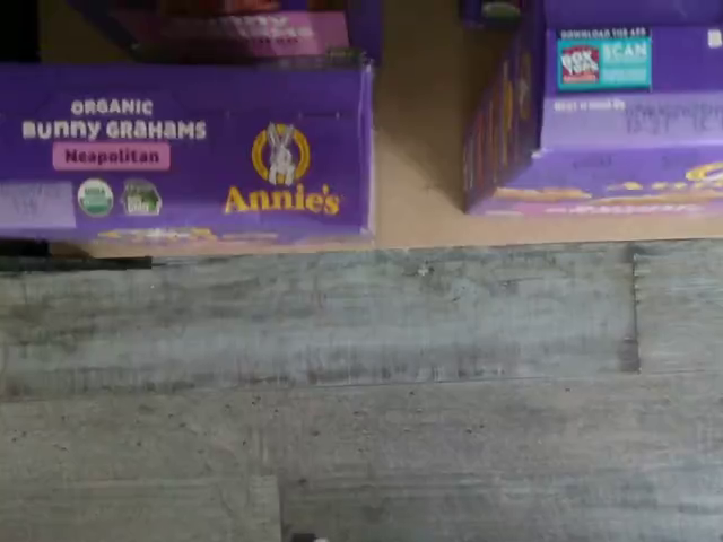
(1) Range to pixel <199, 325>? Report lengths in inches. Format: JSON
Solution: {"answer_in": 18.1}
(2) Range to pixel <460, 509>? Report lengths in inches. Format: JSON
Solution: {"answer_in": 17.8}
(3) Range to pixel <277, 517>? Report lengths in inches. Format: JSON
Solution: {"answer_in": 18.0}
(4) Range to pixel <545, 84>? Report lengths in inches. Format: JSON
Solution: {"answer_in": 7.2}
(5) Range to pixel <499, 296>? Report lengths in inches. Format: JSON
Solution: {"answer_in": 17.8}
(6) Range to pixel <647, 480>? Report lengths in inches. Format: JSON
Solution: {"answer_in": 17.6}
